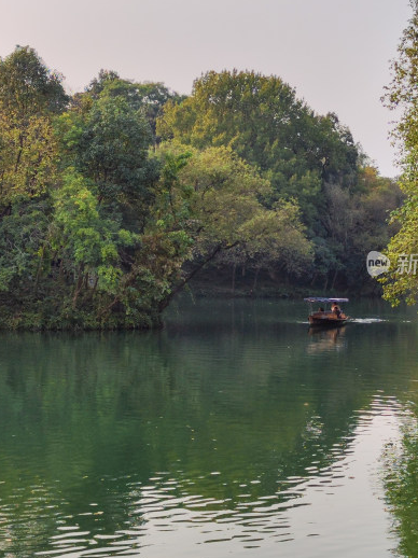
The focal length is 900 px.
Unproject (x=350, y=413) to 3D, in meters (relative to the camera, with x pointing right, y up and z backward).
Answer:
(3.47, -3.29, -21.99)

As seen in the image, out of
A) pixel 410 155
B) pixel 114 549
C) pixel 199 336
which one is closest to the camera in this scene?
pixel 114 549

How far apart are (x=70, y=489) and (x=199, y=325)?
3755cm

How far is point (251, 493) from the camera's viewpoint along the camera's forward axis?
549 inches

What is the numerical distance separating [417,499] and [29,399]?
512 inches

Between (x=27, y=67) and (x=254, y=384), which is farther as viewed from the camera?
(x=27, y=67)

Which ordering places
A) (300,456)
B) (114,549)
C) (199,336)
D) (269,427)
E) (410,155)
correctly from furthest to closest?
(199,336)
(410,155)
(269,427)
(300,456)
(114,549)

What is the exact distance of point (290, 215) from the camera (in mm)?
70538

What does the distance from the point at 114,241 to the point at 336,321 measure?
14.9 m

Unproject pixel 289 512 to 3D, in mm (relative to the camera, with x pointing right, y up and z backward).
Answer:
(1145, -3324, -12827)

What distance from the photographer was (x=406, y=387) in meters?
26.8

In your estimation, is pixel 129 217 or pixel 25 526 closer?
pixel 25 526

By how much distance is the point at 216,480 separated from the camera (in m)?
14.8

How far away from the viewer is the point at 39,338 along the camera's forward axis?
136 ft

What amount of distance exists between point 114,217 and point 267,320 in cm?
1552

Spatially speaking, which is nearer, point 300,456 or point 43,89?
point 300,456

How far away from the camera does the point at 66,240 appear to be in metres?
45.4

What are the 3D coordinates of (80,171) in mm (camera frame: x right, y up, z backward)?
(-6543, 5451, -45705)

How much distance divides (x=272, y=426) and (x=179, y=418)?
2275 mm

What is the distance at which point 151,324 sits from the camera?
4783cm

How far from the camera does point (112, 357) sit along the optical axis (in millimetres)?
34533

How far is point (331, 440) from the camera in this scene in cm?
1849

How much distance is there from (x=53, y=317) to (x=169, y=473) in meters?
30.7
